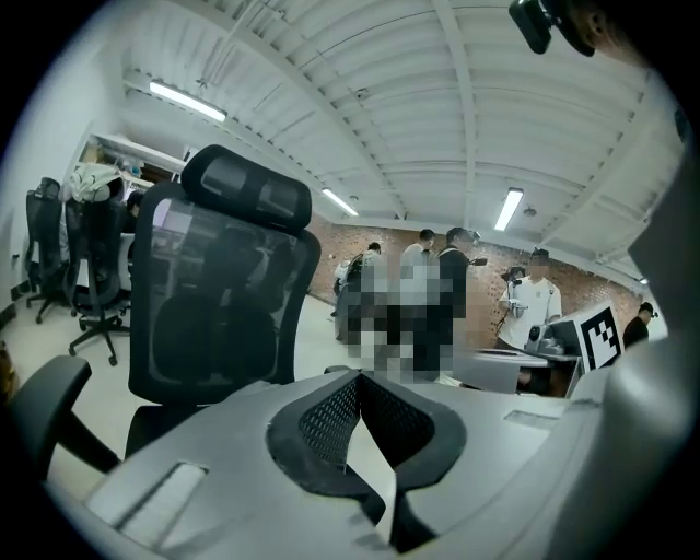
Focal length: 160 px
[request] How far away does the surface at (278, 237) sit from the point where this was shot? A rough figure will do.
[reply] It's 44 cm away.
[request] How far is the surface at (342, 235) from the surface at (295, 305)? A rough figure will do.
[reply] Estimated: 446 cm.
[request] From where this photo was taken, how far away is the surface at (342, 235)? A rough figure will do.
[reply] The surface at (342, 235) sits about 469 cm away.
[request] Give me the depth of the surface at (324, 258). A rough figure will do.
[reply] Roughly 495 cm from the viewpoint.
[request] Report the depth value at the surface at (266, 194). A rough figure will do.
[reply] Maybe 38 cm.
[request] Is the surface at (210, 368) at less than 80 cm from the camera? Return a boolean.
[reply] true
